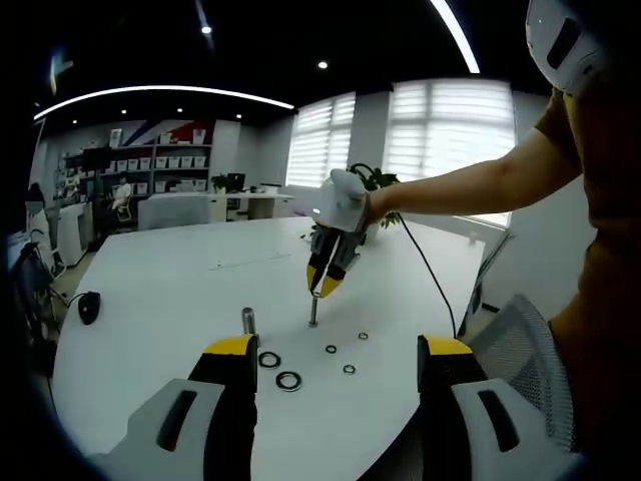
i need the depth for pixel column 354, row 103 ~2.81 m
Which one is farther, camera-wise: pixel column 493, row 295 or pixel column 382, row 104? pixel column 382, row 104
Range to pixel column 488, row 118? ~1.51 m
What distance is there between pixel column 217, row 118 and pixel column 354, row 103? ~3.30 m
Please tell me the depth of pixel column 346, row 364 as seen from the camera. ~0.29 m
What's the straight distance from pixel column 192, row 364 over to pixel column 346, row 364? ~0.23 m
